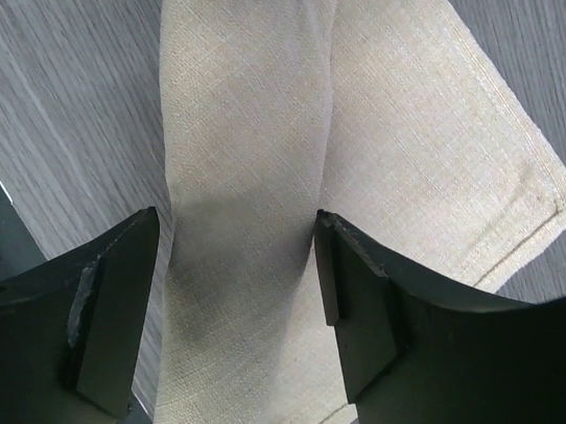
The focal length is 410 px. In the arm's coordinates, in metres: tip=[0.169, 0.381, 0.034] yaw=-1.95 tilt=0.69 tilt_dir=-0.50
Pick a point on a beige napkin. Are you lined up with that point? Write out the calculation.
Beige napkin: pixel (349, 97)
Spot straight below the gripper: (237, 224)
Gap right in the picture ≈ 0.045 m
Gap up in the picture ≈ 0.046 m
Picture right, in the arm's axes = (cos(yaw), sin(yaw)) = (cos(-1.95), sin(-1.95)) = (-0.370, -0.929)
Picture up, in the arm's axes = (-sin(yaw), cos(yaw)) = (0.929, -0.370)
Move = gap right · picture right + gap up · picture up = 0.045 · (-0.370, -0.929) + 0.046 · (0.929, -0.370) = (0.026, -0.059) m
Target = tip + move = (0.169, 0.381) + (0.026, -0.059) = (0.195, 0.322) m
Distance to move = √(0.026² + (-0.059)²) = 0.064 m
Lined up (within 0.02 m)? 0.064 ≥ 0.02, so no
